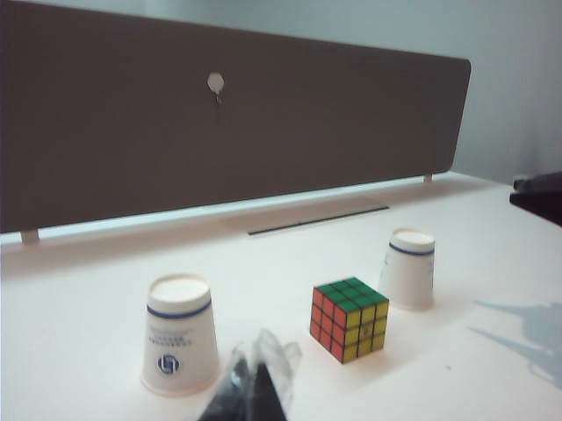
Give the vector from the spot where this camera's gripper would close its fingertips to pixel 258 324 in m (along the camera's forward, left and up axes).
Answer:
(0.355, 0.025, -0.090)

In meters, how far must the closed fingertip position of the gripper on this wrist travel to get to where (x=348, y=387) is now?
0.304

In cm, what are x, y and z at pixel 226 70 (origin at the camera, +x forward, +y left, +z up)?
(71.0, 10.9, 25.1)

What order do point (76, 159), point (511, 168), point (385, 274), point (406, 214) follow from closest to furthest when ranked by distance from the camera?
point (385, 274), point (76, 159), point (406, 214), point (511, 168)

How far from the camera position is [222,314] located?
1.526 ft

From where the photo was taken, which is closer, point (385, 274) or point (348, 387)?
point (348, 387)

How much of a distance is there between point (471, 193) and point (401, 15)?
2.657ft

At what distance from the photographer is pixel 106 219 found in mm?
671

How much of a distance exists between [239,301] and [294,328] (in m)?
0.086

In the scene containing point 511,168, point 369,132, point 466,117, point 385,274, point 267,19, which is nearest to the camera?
point 385,274

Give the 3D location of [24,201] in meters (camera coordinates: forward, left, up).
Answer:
(0.592, 0.391, 0.015)

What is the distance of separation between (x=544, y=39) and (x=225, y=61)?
3.360ft

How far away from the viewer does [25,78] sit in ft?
1.795

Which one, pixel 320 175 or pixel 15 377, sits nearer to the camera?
pixel 15 377

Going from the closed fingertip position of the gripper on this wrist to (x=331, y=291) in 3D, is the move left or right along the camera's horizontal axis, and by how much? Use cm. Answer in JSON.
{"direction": "right", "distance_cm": 5.4}

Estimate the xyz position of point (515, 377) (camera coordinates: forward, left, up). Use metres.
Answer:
(0.389, -0.220, -0.162)

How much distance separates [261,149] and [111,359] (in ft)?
1.666

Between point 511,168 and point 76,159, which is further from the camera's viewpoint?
point 511,168

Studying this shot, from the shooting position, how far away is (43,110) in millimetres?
571

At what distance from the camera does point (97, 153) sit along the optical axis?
0.630 m

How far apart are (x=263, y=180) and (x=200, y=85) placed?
22.8 centimetres

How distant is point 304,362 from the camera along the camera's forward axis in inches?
15.46

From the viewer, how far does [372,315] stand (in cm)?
39.7

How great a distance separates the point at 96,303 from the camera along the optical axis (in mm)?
472

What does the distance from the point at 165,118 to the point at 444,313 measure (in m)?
0.522

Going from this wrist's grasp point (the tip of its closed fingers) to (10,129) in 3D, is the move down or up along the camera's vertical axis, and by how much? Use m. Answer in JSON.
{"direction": "up", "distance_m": 0.152}

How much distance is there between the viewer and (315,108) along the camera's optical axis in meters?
0.846
